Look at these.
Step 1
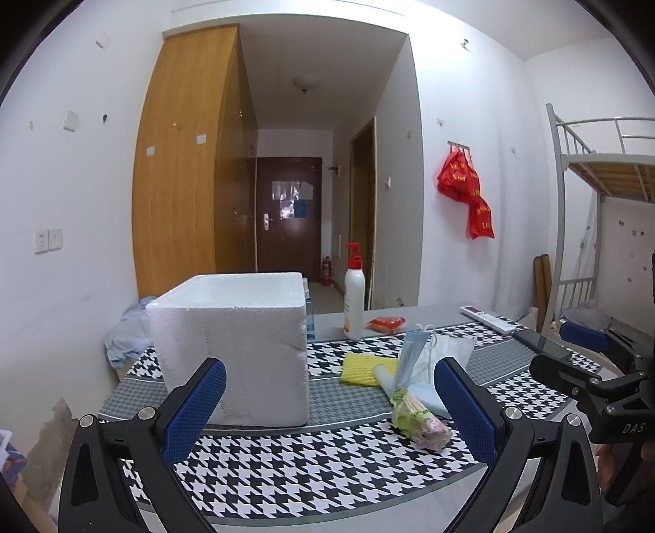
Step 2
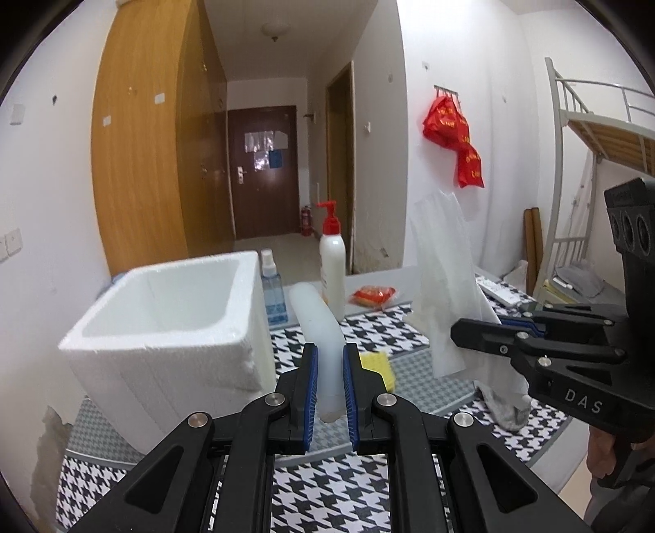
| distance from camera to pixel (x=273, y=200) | 3.6m. |
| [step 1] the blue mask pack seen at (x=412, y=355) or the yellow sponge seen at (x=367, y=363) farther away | The yellow sponge. |
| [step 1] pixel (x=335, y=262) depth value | 3.8m. |
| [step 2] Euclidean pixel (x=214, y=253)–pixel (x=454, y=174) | 1.9m. |
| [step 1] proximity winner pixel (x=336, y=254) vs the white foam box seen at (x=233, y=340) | The white foam box seen at (x=233, y=340). |
